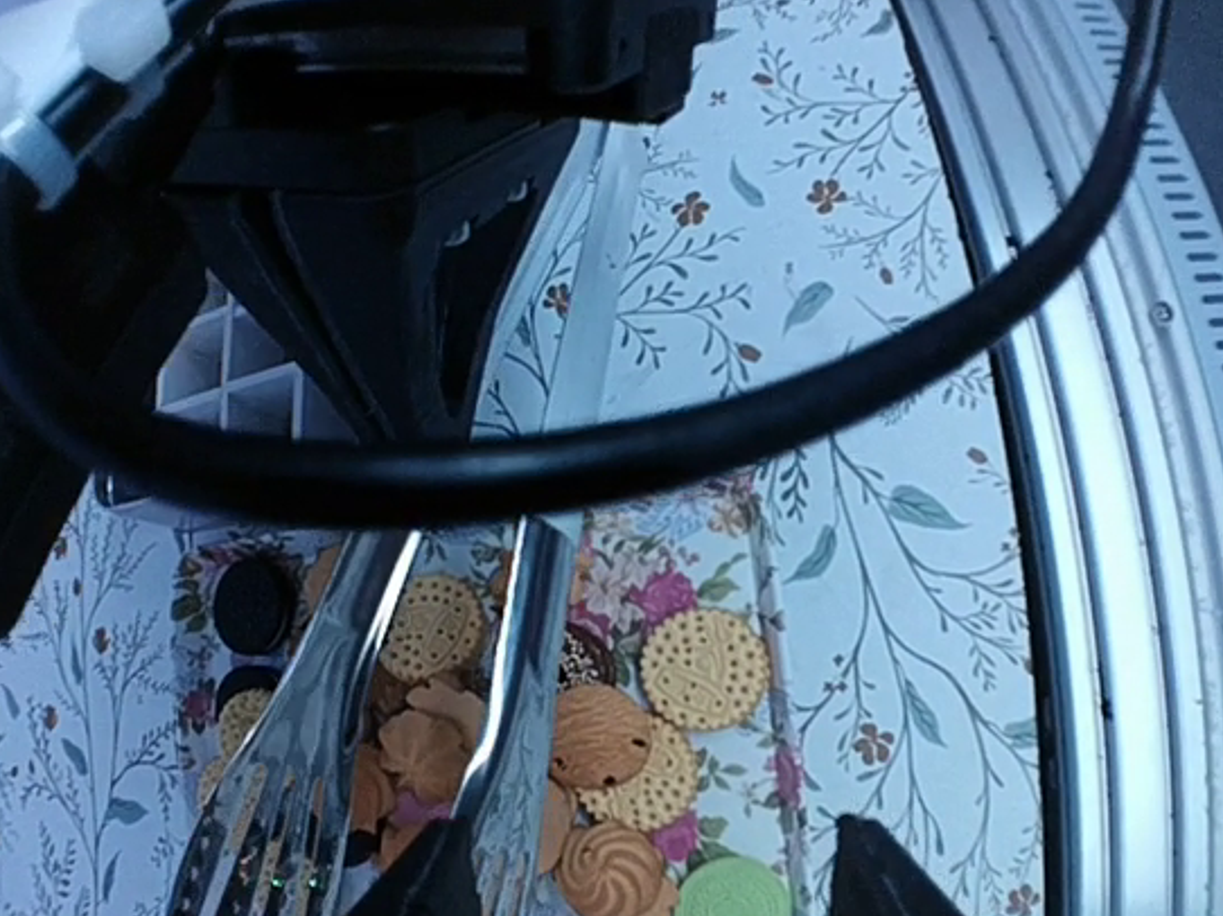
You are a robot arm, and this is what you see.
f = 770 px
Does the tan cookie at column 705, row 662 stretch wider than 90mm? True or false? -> False.
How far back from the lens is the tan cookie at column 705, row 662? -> Approximately 0.28m.
